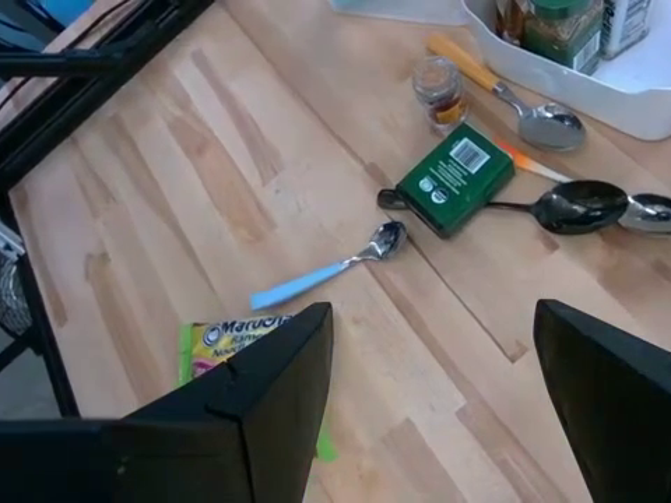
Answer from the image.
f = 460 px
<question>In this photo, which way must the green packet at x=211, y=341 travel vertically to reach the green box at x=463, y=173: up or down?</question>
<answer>up</answer>
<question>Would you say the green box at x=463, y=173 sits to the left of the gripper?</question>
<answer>no</answer>
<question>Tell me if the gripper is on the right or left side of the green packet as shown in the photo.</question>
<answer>right</answer>
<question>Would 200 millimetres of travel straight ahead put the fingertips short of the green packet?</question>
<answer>yes</answer>
